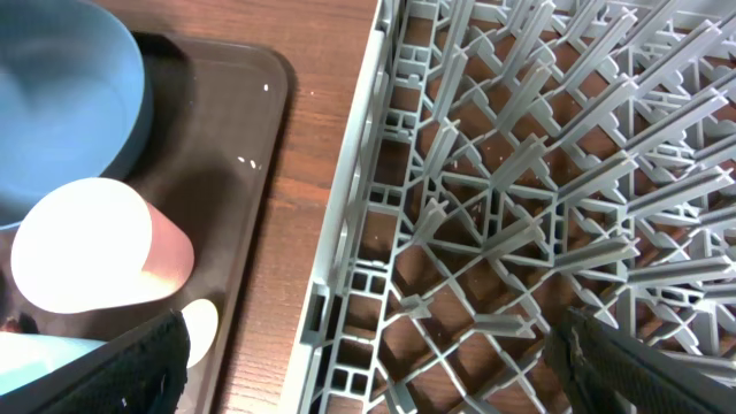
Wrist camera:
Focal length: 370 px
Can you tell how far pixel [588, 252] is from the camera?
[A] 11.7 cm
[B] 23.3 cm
[B]
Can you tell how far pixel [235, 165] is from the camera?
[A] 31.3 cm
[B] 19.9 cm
[A]
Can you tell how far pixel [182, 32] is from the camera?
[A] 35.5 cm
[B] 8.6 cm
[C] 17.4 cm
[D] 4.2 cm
[A]
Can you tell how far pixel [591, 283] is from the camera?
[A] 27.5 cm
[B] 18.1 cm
[A]
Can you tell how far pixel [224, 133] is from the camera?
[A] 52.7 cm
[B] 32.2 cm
[B]
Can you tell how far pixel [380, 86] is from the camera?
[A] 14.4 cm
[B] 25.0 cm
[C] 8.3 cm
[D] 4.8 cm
[B]
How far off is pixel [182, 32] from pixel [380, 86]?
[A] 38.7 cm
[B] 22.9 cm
[B]
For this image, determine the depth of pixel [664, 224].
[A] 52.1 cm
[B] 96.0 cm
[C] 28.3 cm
[C]
